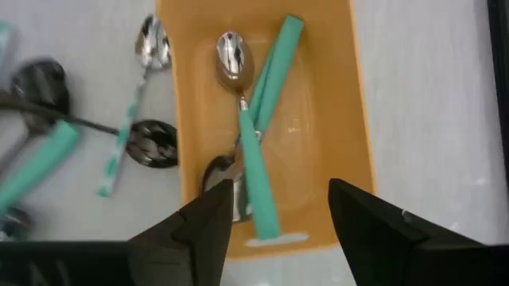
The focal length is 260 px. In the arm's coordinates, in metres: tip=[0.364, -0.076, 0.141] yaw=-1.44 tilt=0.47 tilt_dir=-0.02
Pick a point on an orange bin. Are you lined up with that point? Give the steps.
Orange bin: at (315, 146)
Spot straight below the gripper: (259, 180)
Offset right in the image ≈ 0.059 m
Offset up in the image ≈ 0.033 m
Image right, in the arm's axes = (cos(yaw), sin(yaw)) = (cos(-1.44), sin(-1.44)) = (0.130, -0.991)
Image up, in the arm's axes = (-sin(yaw), cos(yaw)) = (0.991, 0.130)
Move = offset right × image right + offset up × image up = 0.059 × (0.130, -0.991) + 0.033 × (0.991, 0.130) = (0.040, -0.054) m
Target = tip + move = (0.364, -0.076) + (0.040, -0.054) = (0.404, -0.130) m
Distance to move = √(0.040² + (-0.054)²) = 0.067 m
Lined up (within 0.02 m)? 0.067 ≥ 0.02, so no
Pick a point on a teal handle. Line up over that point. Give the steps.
Teal handle: at (266, 219)
Spot straight below the gripper: (259, 180)
Offset right in the image ≈ 0.004 m
Offset up in the image ≈ -0.029 m
Image right, in the arm's axes = (cos(yaw), sin(yaw)) = (cos(-1.44), sin(-1.44)) = (0.130, -0.991)
Image up, in the arm's axes = (-sin(yaw), cos(yaw)) = (0.991, 0.130)
Move = offset right × image right + offset up × image up = 0.004 × (0.130, -0.991) + (-0.029) × (0.991, 0.130) = (-0.028, -0.008) m
Target = tip + move = (0.364, -0.076) + (-0.028, -0.008) = (0.336, -0.084) m
Distance to move = √((-0.028)² + (-0.008)²) = 0.029 m
Lined up to begin with (within 0.02 m)? 0.029 ≥ 0.02, so no
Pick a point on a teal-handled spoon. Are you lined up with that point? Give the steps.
Teal-handled spoon: at (153, 44)
Spot straight below the gripper: (259, 180)
Offset right in the image ≈ -0.097 m
Offset up in the image ≈ 0.125 m
Image right, in the arm's axes = (cos(yaw), sin(yaw)) = (cos(-1.44), sin(-1.44)) = (0.130, -0.991)
Image up, in the arm's axes = (-sin(yaw), cos(yaw)) = (0.991, 0.130)
Move = offset right × image right + offset up × image up = -0.097 × (0.130, -0.991) + 0.125 × (0.991, 0.130) = (0.111, 0.112) m
Target = tip + move = (0.364, -0.076) + (0.111, 0.112) = (0.475, 0.036) m
Distance to move = √(0.111² + 0.112²) = 0.158 m
Lined up (within 0.02 m)? 0.158 ≥ 0.02, so no
